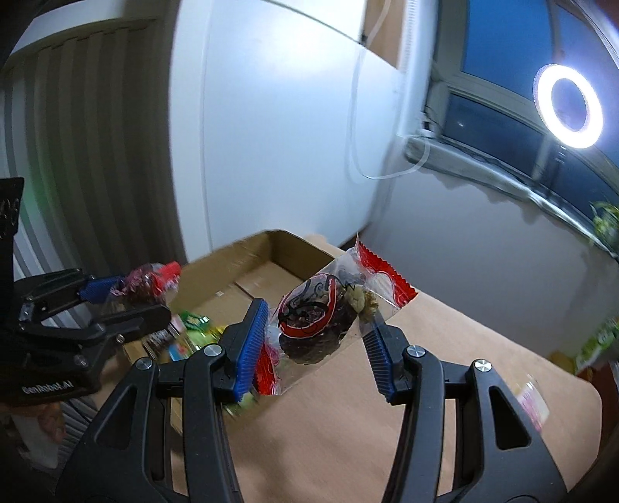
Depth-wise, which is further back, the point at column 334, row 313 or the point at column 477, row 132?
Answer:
The point at column 477, row 132.
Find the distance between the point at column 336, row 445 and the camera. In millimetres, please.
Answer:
About 164 mm.
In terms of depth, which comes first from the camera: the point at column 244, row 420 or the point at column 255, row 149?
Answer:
The point at column 244, row 420.
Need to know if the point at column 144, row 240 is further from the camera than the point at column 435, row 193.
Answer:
No.
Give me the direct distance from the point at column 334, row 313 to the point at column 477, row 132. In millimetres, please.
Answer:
About 1473 mm.
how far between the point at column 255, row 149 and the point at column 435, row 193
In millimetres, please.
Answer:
About 578 mm.
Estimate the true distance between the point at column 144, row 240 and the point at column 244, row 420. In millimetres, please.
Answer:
About 303 mm.
